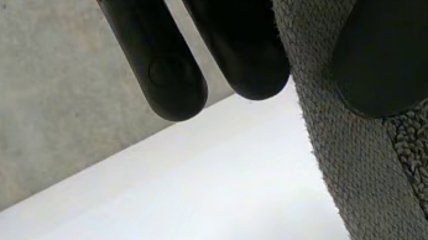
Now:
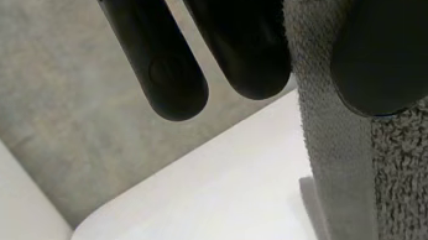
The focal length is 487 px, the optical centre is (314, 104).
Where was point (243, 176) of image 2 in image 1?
[137, 202]
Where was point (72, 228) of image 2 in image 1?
out of view
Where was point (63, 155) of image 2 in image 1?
out of view
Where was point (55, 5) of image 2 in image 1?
out of view
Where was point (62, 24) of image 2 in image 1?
out of view
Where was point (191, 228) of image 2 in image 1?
out of view
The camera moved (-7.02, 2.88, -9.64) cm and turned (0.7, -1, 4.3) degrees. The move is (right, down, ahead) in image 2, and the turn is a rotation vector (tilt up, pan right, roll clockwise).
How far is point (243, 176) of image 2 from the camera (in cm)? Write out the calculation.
In image 1: (137, 202)
Lens distortion: small
Without the rotation = (137, 202) rotated by (-0.7, 1, -4.3) degrees = (154, 220)
Disparity in x = 154 - 243 = -89 px
Pixels from centre = 154 - 314 = -160 px
Depth = (focal length * move right - pixels from centre * move ahead) / disparity = (487 * (-7.02) - (-160) * (-9.64)) / (-89) = (-3418.74 - 1542.4) / (-89) = -4961.14 / (-89) = 55.7 cm
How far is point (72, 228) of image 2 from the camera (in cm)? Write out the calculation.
In image 1: out of view, so can't triangulate
Depth by eye ~ 68.7 cm
